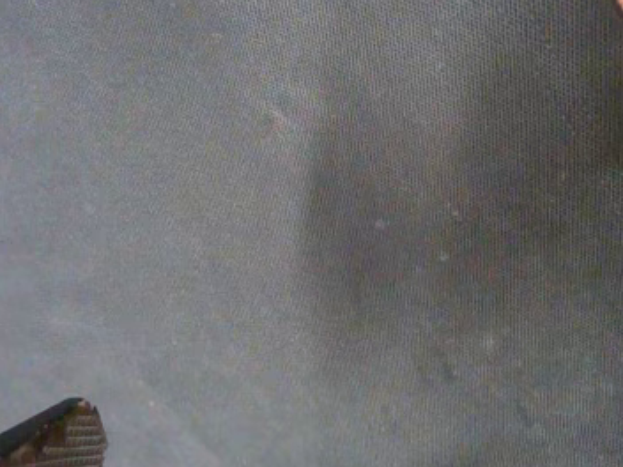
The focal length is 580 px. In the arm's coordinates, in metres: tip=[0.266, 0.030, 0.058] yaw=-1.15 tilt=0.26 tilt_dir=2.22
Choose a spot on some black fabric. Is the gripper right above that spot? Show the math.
Black fabric: at (262, 184)
Where the gripper would land: (434, 237)
Offset right in the image ≈ -0.050 m
Offset up in the image ≈ 0.009 m
Image right, in the arm's axes = (cos(yaw), sin(yaw)) = (cos(-1.15), sin(-1.15)) = (0.408, -0.913)
Image up, in the arm's axes = (-sin(yaw), cos(yaw)) = (0.913, 0.408)
Move = offset right × image right + offset up × image up = -0.050 × (0.408, -0.913) + 0.009 × (0.913, 0.408) = (-0.012, 0.049) m
New position = tip + move = (0.266, 0.030) + (-0.012, 0.049) = (0.254, 0.079) m
Length of the move = √((-0.012)² + 0.049²) = 0.050 m
Lined up (within 0.02 m)? 0.050 ≥ 0.02, so no
